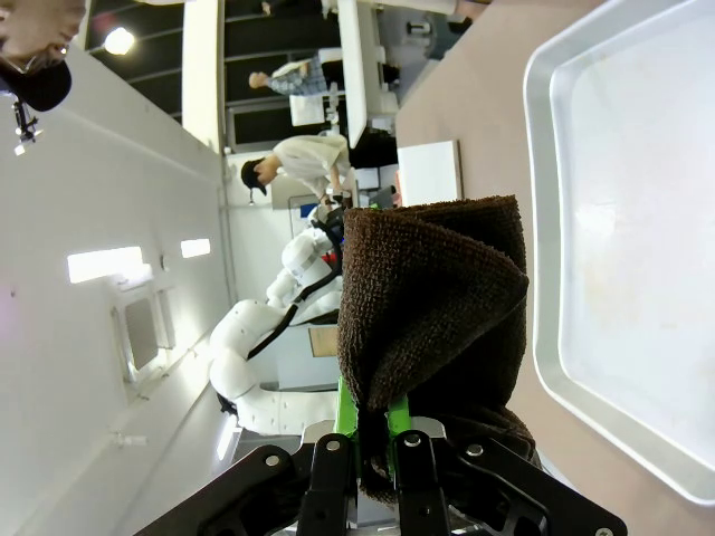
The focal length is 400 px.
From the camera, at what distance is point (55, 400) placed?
1.607m

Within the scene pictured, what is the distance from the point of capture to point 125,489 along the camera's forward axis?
202.9cm

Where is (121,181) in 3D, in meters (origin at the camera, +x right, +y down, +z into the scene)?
(-1.768, -0.707, 2.641)

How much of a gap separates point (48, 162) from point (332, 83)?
3.034 m

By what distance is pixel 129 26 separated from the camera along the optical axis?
425.7 centimetres

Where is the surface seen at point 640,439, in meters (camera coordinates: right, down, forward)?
(0.233, 0.135, 0.260)

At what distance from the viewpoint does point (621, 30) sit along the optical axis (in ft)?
0.781

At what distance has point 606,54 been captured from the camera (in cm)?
26.9

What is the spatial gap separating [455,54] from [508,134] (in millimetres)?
232

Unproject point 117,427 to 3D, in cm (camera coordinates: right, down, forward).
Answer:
(-152.1, 95.8, 215.1)

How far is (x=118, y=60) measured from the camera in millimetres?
4325

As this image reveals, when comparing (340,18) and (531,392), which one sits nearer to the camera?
(531,392)

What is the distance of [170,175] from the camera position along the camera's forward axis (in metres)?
3.665

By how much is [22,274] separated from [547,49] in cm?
217.5

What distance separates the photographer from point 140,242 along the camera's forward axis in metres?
2.921

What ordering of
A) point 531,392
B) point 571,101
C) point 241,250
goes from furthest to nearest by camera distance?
point 241,250 → point 531,392 → point 571,101

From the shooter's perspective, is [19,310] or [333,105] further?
[333,105]

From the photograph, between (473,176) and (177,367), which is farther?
(177,367)

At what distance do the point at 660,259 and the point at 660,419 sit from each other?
13.0 cm

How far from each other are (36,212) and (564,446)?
2343mm

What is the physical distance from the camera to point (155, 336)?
2.988 metres

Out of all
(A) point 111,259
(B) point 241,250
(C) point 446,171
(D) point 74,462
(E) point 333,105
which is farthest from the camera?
(B) point 241,250

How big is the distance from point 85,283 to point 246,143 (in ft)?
11.481
